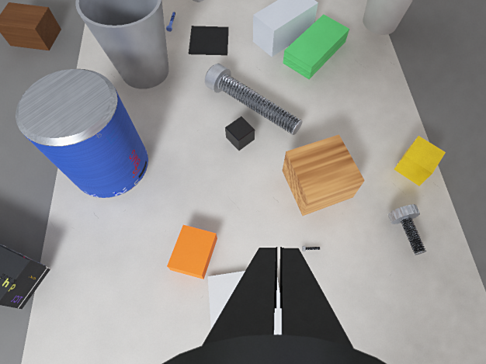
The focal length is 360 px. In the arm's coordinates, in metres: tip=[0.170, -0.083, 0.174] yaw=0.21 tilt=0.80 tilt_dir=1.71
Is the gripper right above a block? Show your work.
Block: pixel (192, 251)
Spot straight below the gripper: (261, 308)
Error right in the picture: about -0.064 m
Error up in the picture: about 0.043 m
Picture right, in the arm's axes = (cos(yaw), sin(yaw)) = (cos(0.21), sin(0.21)) = (0.978, 0.208)
Picture up, in the arm's axes = (-sin(yaw), cos(yaw)) = (-0.208, 0.978)
Move = error right * picture right + error up * picture up = -0.064 * (0.978, 0.208) + 0.043 * (-0.208, 0.978) = (-0.072, 0.029) m
Goal = tip + move = (0.170, -0.083) + (-0.072, 0.029) = (0.098, -0.054) m
Distance to move = sqrt((-0.072)^2 + 0.029^2) = 0.078 m
Lined up (within 0.02 m)? 0.078 >= 0.02, so no
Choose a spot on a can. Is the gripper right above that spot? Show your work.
Can: pixel (84, 131)
Spot straight below the gripper: (261, 308)
Error right in the picture: about -0.140 m
Error up in the picture: about 0.106 m
Picture right, in the arm's axes = (cos(yaw), sin(yaw)) = (cos(0.21), sin(0.21)) = (0.978, 0.208)
Picture up, in the arm's axes = (-sin(yaw), cos(yaw)) = (-0.208, 0.978)
Move = error right * picture right + error up * picture up = -0.140 * (0.978, 0.208) + 0.106 * (-0.208, 0.978) = (-0.159, 0.075) m
Goal = tip + move = (0.170, -0.083) + (-0.159, 0.075) = (0.011, -0.008) m
Distance to move = sqrt((-0.159)^2 + 0.075^2) = 0.176 m
Lined up (within 0.02 m)? 0.176 >= 0.02, so no
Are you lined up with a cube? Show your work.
Cube: pixel (240, 133)
Spot straight below the gripper: (261, 308)
Error right in the picture: about -0.031 m
Error up in the picture: about 0.167 m
Picture right, in the arm's axes = (cos(yaw), sin(yaw)) = (cos(0.21), sin(0.21)) = (0.978, 0.208)
Picture up, in the arm's axes = (-sin(yaw), cos(yaw)) = (-0.208, 0.978)
Move = error right * picture right + error up * picture up = -0.031 * (0.978, 0.208) + 0.167 * (-0.208, 0.978) = (-0.065, 0.157) m
Goal = tip + move = (0.170, -0.083) + (-0.065, 0.157) = (0.105, 0.074) m
Distance to move = sqrt((-0.065)^2 + 0.157^2) = 0.170 m
Lined up (within 0.02 m)? 0.170 >= 0.02, so no
